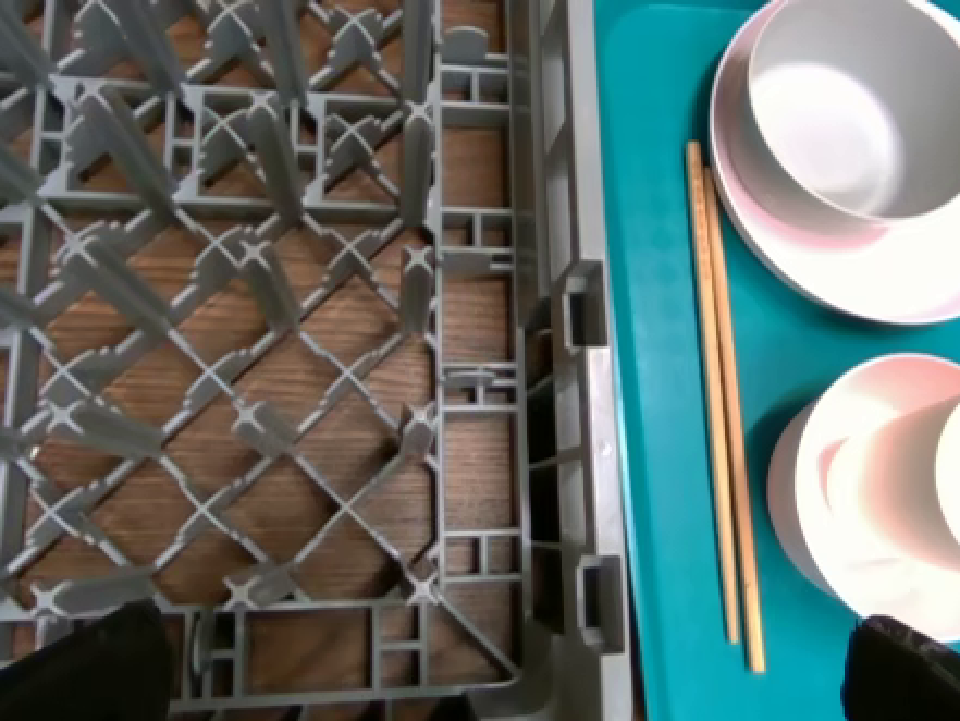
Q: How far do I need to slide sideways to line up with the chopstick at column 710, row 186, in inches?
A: right: 3.9
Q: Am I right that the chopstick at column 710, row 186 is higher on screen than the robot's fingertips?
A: yes
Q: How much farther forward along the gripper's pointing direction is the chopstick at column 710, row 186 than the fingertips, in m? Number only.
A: 0.291
